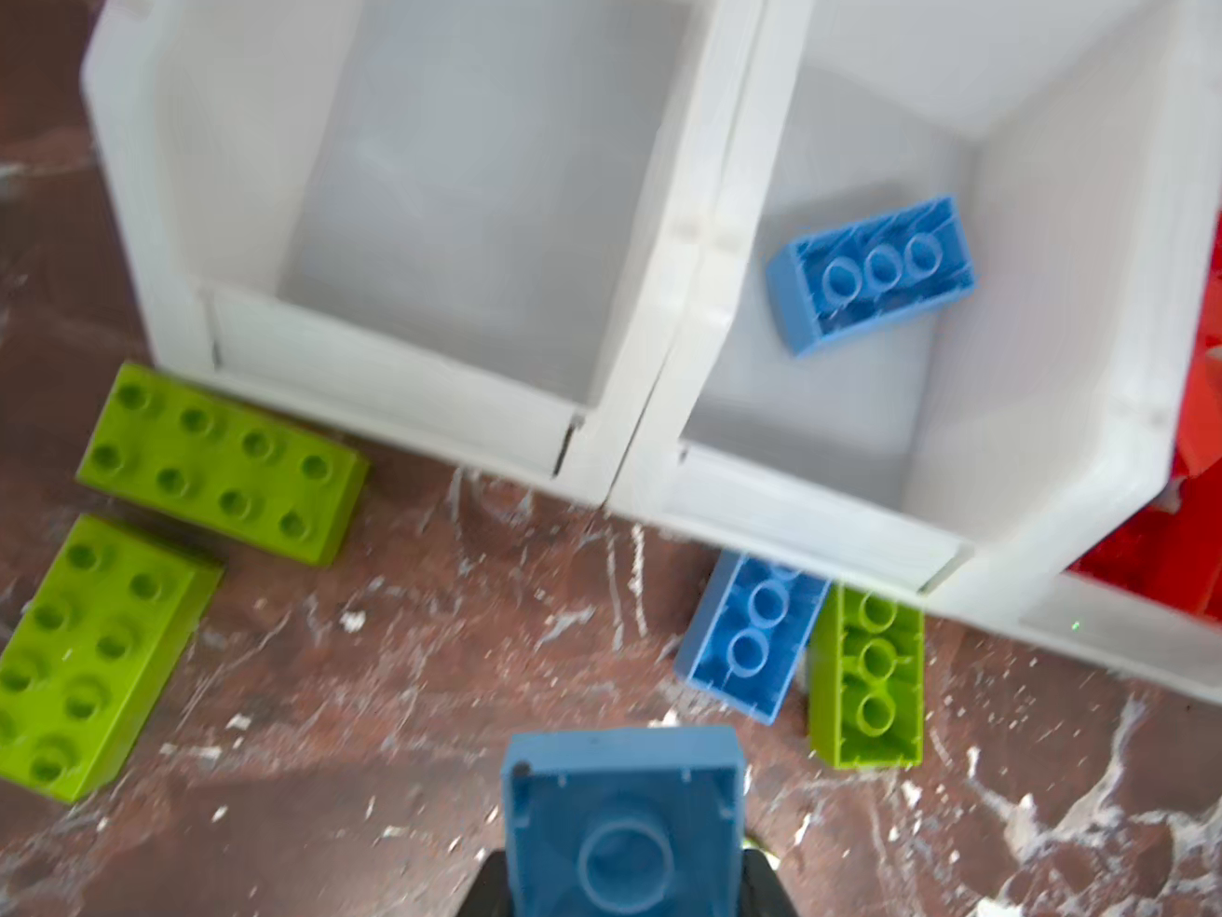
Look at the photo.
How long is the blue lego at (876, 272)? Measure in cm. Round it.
7 cm end to end.
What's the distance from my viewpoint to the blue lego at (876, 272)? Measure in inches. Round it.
It's about 8 in away.
